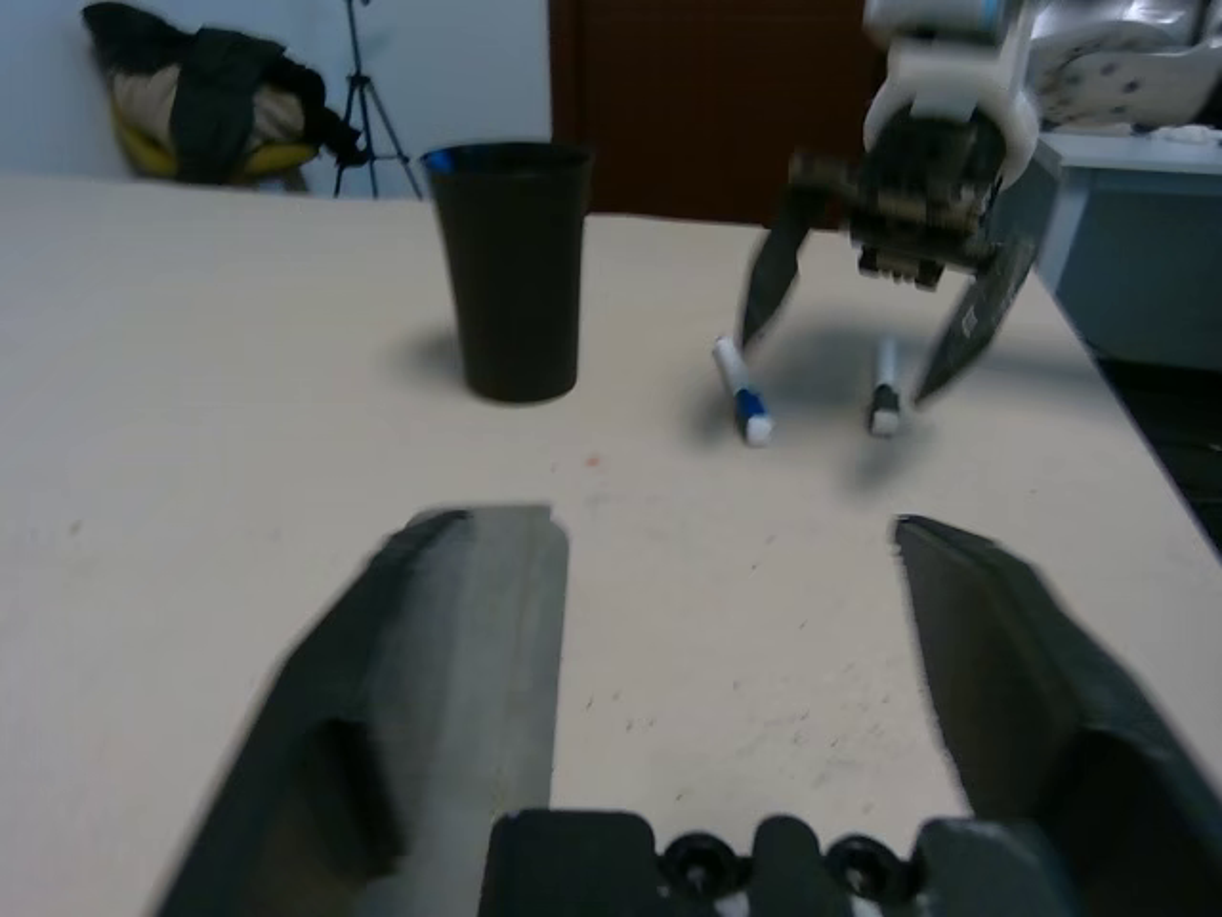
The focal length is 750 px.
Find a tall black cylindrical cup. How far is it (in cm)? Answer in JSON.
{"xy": [510, 199], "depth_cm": 31.4}
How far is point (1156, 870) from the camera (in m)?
0.066
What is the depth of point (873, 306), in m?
0.492
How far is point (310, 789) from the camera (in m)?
0.070
